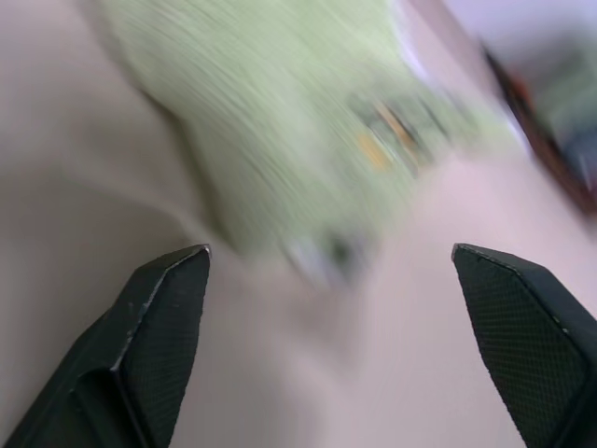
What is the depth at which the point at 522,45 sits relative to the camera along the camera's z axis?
0.905 metres

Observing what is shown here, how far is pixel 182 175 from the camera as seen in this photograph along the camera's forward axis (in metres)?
0.108

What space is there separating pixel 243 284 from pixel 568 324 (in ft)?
0.250

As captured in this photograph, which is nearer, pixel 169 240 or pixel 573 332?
pixel 573 332

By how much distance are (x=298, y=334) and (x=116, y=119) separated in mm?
82

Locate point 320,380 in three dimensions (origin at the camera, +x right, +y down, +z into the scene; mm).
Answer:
(6, 46, 111)

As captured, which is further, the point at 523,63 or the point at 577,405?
the point at 523,63

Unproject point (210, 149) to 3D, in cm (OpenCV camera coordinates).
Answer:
(-2.7, -2.4, 11.1)

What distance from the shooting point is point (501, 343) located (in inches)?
3.13

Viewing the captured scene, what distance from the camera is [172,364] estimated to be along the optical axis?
72mm

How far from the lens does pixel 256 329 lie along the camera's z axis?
0.337ft

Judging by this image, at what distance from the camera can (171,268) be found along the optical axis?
0.075 meters

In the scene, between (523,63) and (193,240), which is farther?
(523,63)

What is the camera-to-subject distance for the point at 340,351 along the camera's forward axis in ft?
0.391

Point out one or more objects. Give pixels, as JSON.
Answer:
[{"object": "towel", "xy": [281, 131]}]

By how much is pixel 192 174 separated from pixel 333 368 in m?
0.074

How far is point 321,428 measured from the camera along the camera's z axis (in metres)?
0.100

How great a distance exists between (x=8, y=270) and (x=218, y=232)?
5.0 centimetres
